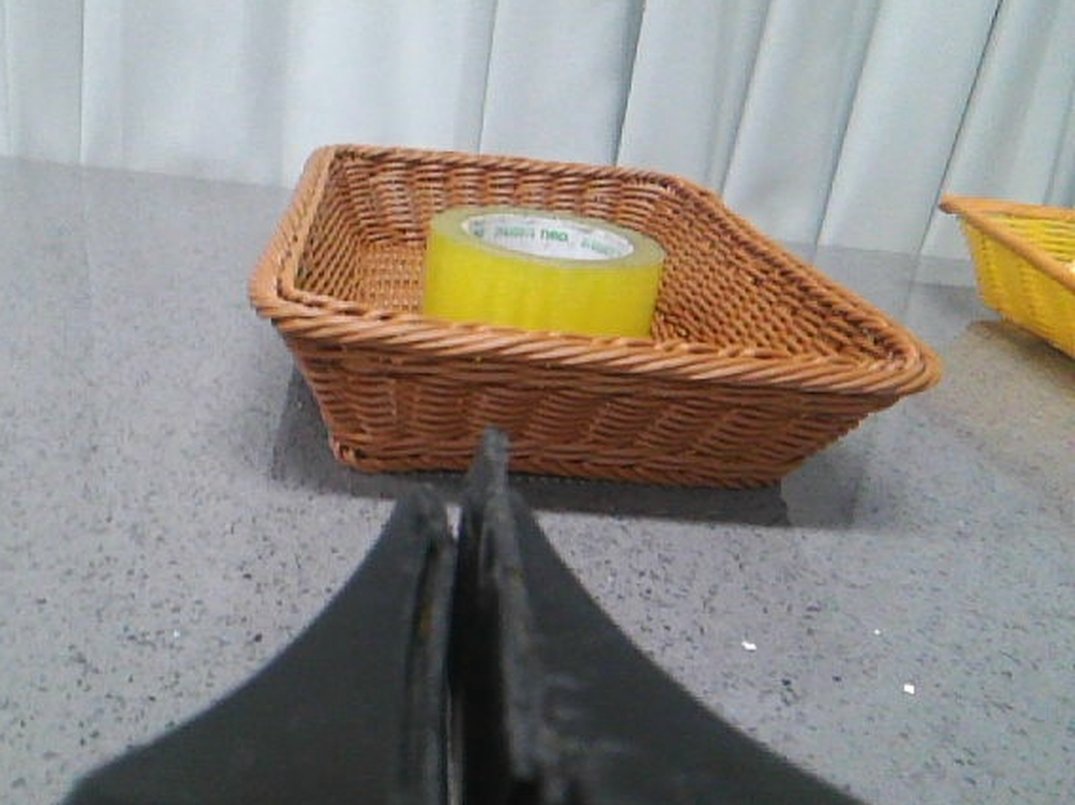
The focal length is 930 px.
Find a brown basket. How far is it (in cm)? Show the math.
Location: (431, 387)
Edges: (250, 300), (929, 349)
Apparent span = sqrt((929 - 250)**2 + (349 - 300)**2) = 681 px
Physical span ~ 23.8 cm
Distance from the camera = focal length * physical span / apparent span = 930 * 23.8 / 681 = 32.5 cm
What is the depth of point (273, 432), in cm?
35.8
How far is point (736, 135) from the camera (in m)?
0.78
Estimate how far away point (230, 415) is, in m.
0.37
